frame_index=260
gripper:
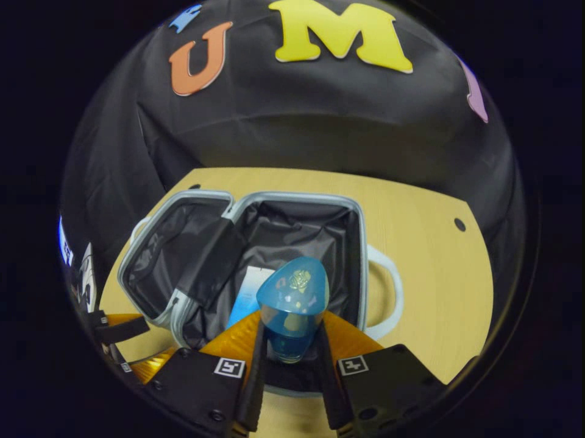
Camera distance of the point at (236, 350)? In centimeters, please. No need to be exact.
About 8 centimeters

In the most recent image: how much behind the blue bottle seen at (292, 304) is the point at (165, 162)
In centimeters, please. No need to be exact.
About 68 centimeters

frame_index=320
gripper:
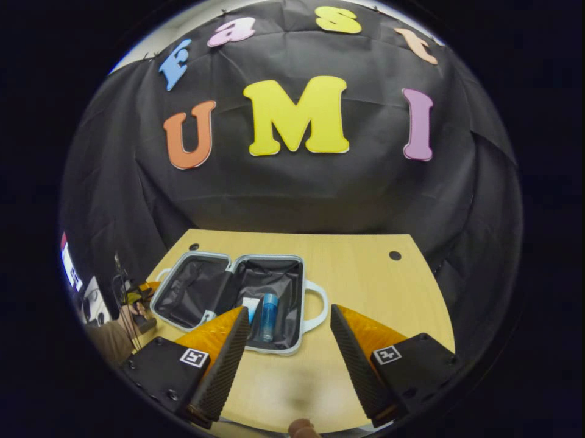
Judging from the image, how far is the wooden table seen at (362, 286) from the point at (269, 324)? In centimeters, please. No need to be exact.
About 31 centimeters

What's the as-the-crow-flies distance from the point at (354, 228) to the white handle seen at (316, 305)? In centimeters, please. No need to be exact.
About 42 centimeters

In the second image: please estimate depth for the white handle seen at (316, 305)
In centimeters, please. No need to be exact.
About 49 centimeters

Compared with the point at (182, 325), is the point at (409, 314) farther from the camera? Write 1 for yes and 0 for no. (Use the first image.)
1

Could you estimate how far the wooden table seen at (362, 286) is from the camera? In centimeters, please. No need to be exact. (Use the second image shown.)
About 54 centimeters

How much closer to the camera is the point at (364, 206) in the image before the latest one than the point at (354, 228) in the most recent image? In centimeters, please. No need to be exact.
35 centimeters

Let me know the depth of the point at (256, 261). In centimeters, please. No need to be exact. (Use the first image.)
About 30 centimeters

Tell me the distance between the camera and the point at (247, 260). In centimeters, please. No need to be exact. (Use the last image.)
About 58 centimeters

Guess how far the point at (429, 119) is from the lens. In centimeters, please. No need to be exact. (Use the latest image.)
About 48 centimeters

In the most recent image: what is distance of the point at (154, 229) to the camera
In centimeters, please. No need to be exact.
About 95 centimeters

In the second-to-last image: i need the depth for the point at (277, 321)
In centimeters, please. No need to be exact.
About 9 centimeters

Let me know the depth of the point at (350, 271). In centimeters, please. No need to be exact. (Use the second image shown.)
About 60 centimeters

